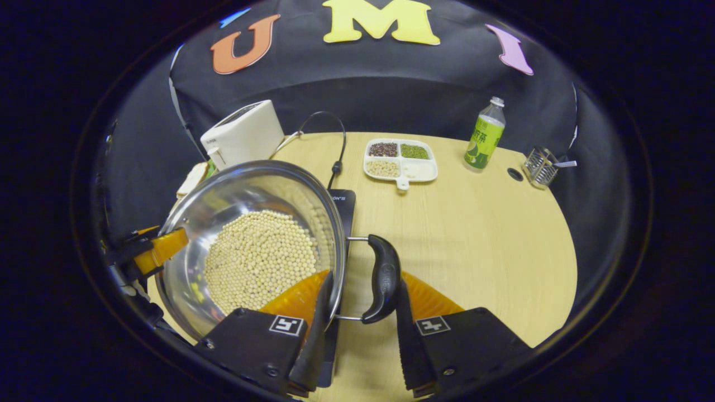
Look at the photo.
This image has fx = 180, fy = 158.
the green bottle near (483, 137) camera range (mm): 281
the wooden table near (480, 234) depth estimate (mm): 258
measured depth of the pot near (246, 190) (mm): 223
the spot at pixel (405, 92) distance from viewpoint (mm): 440
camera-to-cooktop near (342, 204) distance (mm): 256
